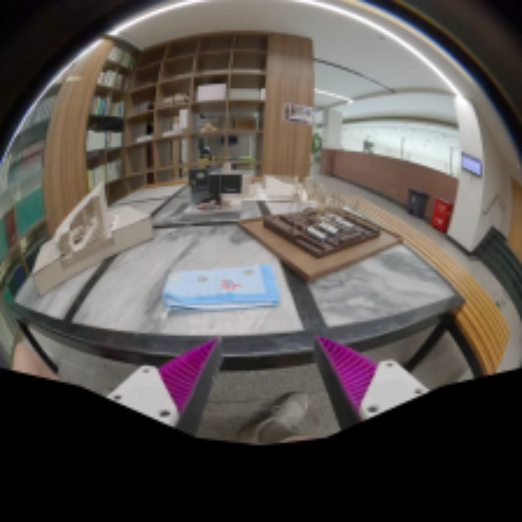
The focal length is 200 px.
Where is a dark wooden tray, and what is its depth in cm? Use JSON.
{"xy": [325, 231], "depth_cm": 67.4}
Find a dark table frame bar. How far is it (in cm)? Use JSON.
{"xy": [262, 334], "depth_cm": 35.5}
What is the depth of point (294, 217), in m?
0.791
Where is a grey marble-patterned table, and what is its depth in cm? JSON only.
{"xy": [350, 292], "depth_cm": 46.2}
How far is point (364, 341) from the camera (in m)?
0.338
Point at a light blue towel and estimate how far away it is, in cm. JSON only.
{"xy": [224, 287], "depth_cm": 44.1}
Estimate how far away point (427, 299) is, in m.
0.422
